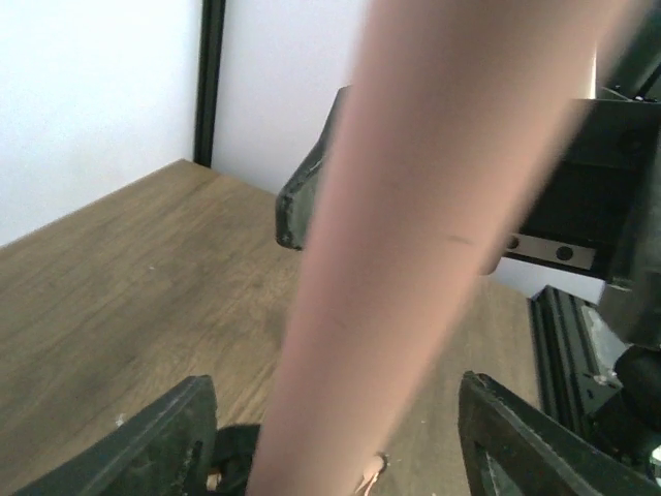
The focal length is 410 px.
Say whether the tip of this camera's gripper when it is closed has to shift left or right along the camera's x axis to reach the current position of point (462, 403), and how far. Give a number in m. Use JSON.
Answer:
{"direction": "right", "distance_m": 0.029}

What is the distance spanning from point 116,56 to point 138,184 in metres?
0.210

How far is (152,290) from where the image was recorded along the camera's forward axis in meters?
0.509

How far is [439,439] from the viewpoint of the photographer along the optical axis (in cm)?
43.7

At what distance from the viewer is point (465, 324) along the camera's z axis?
607 millimetres

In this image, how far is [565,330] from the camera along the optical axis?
654 millimetres

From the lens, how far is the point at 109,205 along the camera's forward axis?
629mm

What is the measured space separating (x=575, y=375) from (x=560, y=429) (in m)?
0.600

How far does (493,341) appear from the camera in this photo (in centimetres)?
59.1

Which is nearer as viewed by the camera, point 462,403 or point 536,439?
point 536,439

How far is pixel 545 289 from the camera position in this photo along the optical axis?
75.0 centimetres

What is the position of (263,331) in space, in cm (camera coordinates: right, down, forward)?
(-8.8, 9.9, 50.1)

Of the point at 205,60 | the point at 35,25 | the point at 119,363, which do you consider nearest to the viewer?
the point at 119,363

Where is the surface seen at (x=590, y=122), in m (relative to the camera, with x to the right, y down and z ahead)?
(0.081, -0.041, 0.127)

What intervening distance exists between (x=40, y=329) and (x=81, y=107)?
299mm

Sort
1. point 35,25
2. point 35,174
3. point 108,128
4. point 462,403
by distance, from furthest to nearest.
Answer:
point 108,128
point 35,174
point 35,25
point 462,403

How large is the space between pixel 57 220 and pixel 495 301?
68.3 centimetres

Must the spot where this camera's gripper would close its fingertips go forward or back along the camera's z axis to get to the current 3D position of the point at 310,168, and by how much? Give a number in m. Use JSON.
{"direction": "forward", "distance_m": 0.021}

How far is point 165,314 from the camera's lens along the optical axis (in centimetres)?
48.3

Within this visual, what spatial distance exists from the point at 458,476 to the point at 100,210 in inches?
23.65

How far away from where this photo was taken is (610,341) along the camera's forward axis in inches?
25.84

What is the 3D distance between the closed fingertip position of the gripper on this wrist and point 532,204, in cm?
10.9

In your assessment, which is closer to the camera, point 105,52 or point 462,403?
point 462,403

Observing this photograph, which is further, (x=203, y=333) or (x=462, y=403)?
(x=203, y=333)

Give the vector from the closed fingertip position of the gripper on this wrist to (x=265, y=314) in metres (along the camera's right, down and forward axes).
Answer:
(-0.089, 0.047, 0.428)

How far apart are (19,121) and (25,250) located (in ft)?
0.520

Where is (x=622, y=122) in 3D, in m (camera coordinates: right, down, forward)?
(0.088, -0.040, 0.123)
